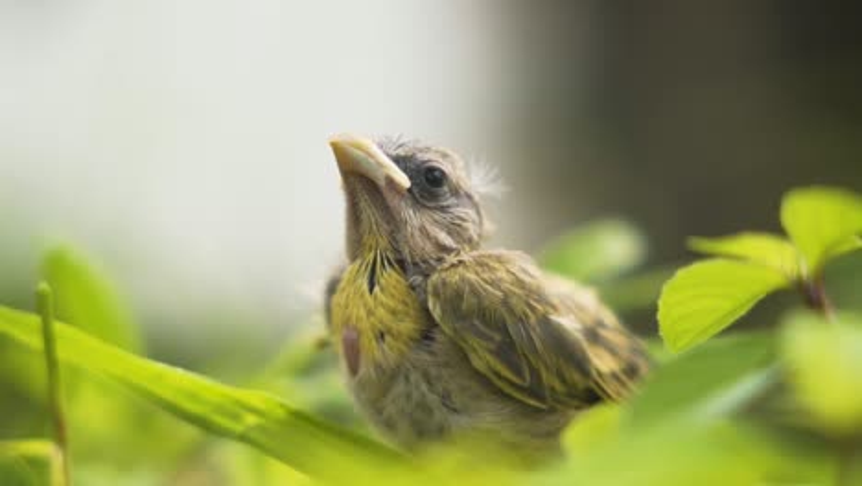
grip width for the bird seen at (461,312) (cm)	3.7
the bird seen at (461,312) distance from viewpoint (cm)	28.2
